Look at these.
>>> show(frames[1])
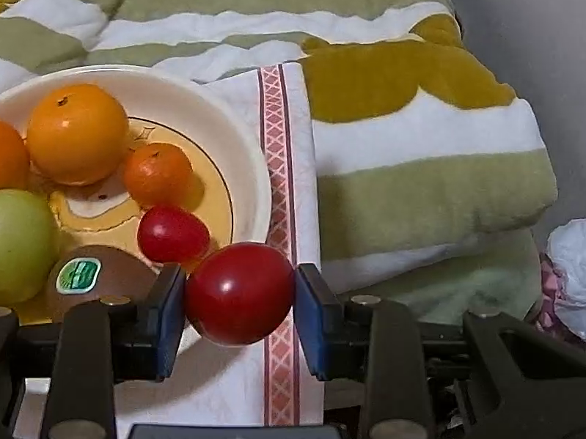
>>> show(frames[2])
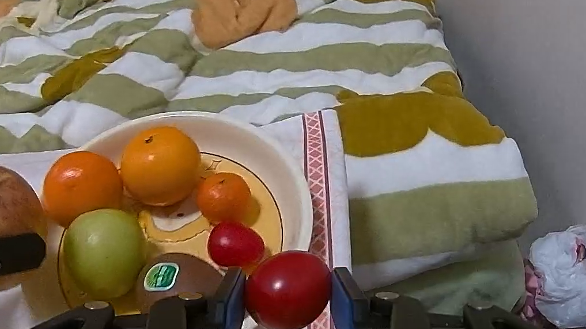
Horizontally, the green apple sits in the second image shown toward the left.
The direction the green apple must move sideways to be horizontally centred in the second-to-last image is right.
